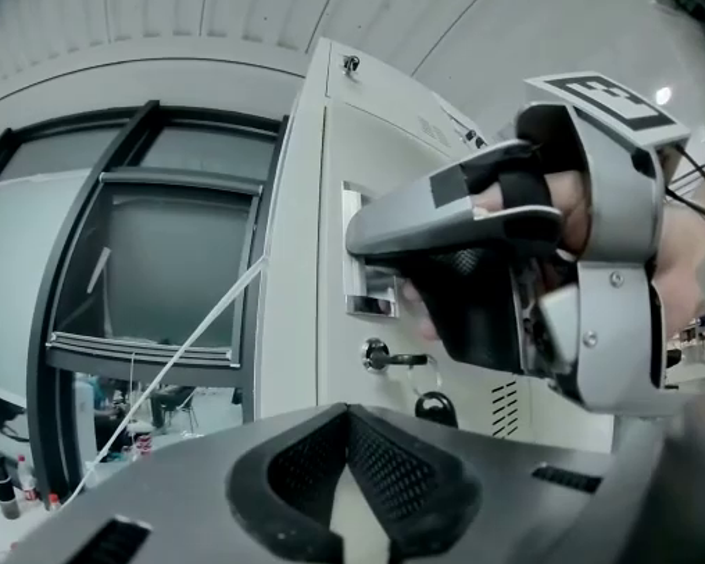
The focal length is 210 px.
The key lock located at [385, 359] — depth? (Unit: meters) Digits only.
0.122
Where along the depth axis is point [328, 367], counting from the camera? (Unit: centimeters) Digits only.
11.2
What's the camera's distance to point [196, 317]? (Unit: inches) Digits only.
28.5
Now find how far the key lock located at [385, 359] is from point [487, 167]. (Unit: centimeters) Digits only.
11.1
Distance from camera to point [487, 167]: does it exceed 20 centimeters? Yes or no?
No.
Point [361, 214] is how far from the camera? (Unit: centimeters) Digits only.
11.7
